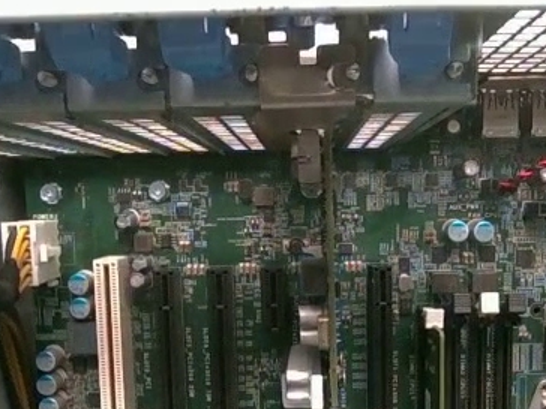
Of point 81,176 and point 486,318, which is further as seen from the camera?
point 81,176

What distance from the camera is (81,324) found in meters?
0.230

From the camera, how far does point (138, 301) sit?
9.15 inches

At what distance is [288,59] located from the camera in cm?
12.1

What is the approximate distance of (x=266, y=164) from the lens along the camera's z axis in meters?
0.230

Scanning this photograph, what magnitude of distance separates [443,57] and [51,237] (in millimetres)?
168

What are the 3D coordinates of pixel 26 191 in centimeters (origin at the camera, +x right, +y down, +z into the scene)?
(-9.6, -0.5, 23.7)

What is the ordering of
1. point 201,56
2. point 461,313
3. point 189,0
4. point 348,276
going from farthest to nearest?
point 348,276 → point 461,313 → point 201,56 → point 189,0

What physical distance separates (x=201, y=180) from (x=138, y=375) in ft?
0.265

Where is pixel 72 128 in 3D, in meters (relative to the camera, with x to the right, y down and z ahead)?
(-0.049, -0.019, 0.152)

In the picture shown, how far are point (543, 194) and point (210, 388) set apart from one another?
15.1 centimetres

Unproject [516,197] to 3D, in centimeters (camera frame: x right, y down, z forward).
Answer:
(9.5, -0.3, 22.4)

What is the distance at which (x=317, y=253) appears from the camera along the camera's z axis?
228mm

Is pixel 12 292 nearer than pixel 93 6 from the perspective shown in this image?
No

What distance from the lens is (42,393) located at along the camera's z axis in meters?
0.228

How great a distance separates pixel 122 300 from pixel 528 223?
158mm

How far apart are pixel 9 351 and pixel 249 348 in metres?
0.089

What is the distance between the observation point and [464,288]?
0.735ft

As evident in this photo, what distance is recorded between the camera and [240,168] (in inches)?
9.08

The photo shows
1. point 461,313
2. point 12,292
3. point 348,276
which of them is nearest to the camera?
point 12,292

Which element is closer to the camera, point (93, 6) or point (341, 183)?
point (93, 6)

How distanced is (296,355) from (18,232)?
0.106m

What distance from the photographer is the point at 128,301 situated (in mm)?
227
